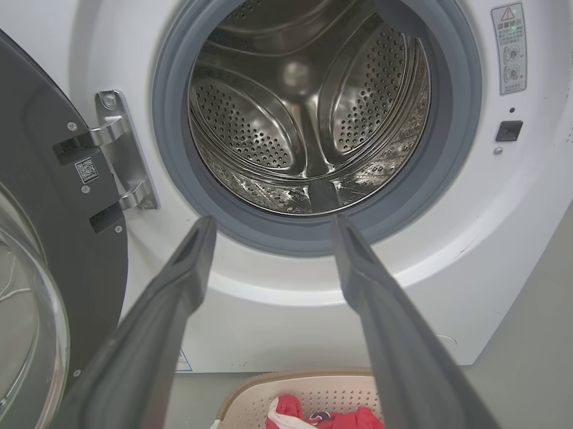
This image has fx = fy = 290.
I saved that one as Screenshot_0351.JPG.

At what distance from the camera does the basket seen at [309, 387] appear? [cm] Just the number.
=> 45.6
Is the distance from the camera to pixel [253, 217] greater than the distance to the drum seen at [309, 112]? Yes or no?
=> No
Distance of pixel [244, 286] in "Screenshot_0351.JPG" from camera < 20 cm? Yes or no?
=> No
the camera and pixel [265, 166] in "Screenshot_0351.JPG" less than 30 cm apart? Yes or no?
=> No
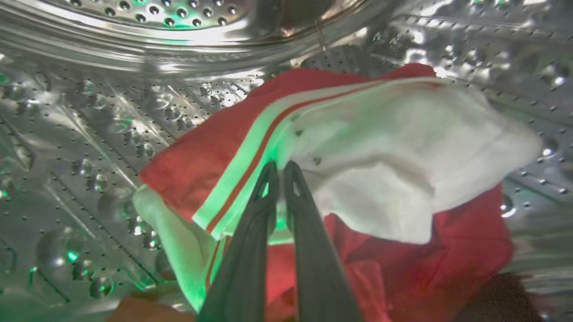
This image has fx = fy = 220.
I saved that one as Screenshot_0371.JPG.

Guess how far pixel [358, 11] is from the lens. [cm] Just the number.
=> 24.5
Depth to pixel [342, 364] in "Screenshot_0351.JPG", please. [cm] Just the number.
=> 54.7
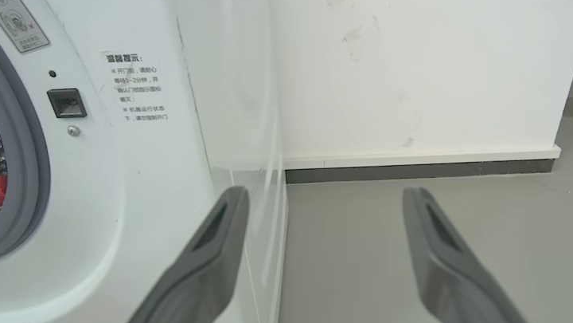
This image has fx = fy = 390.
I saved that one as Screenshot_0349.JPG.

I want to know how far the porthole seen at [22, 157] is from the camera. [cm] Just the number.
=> 33.0
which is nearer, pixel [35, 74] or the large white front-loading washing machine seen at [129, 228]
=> pixel [35, 74]
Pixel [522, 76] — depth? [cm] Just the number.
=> 82.4
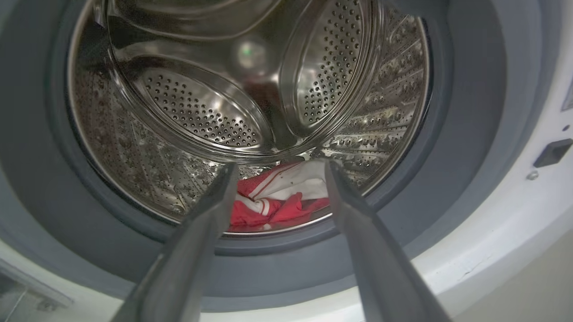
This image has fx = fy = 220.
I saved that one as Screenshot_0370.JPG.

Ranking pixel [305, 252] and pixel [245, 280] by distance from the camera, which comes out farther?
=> pixel [305, 252]
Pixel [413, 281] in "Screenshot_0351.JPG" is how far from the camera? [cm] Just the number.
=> 41.6
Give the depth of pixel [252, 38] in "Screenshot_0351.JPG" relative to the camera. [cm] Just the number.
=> 57.8
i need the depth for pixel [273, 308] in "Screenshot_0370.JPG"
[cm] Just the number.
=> 26.3
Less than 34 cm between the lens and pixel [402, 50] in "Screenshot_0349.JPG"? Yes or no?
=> No
